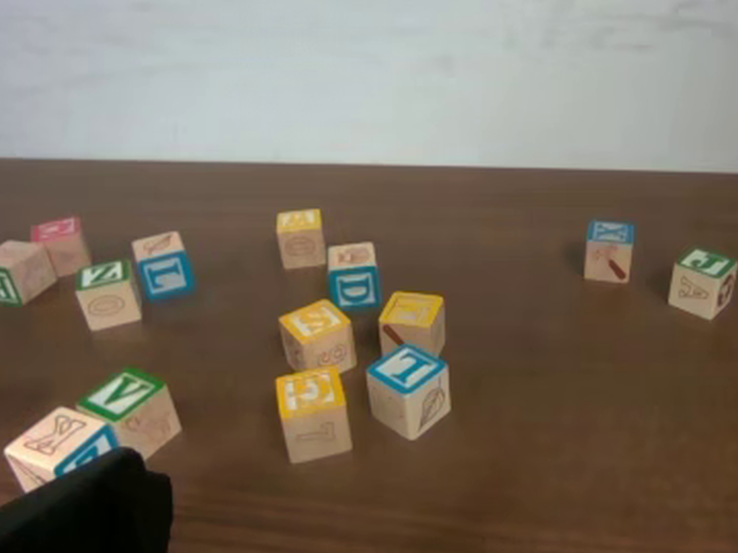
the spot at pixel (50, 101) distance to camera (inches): 26.9
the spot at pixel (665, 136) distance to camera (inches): 21.9
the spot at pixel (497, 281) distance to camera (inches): 17.6
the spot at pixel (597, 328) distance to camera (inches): 15.4
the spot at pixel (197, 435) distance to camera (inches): 14.0
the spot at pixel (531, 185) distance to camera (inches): 22.5
